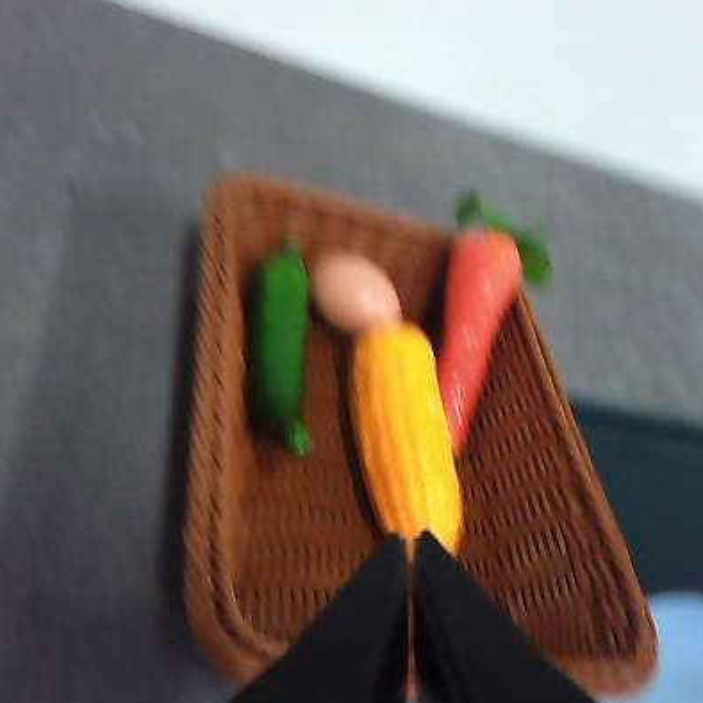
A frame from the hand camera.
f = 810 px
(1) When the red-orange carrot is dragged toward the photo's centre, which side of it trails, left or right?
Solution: right
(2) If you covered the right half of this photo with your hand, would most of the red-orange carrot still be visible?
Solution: no
